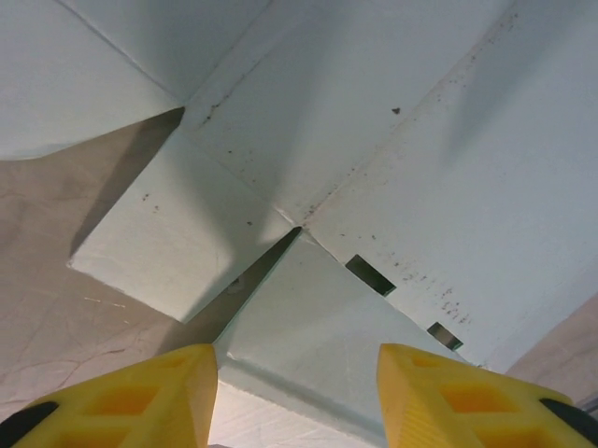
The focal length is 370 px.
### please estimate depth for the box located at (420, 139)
about 10.5 centimeters

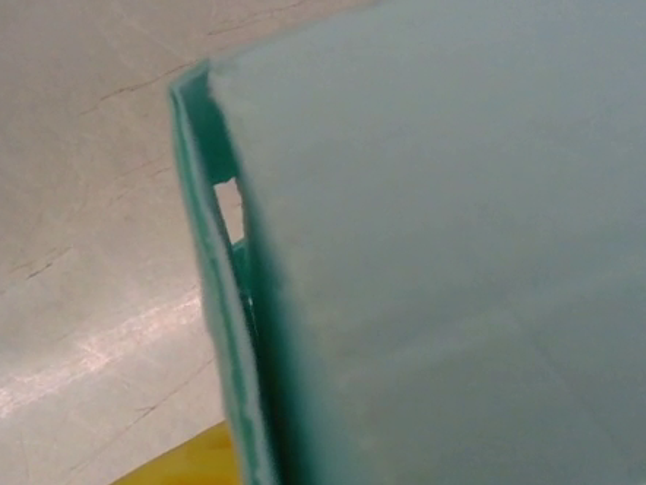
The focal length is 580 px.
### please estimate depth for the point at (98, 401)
about 21.9 centimeters

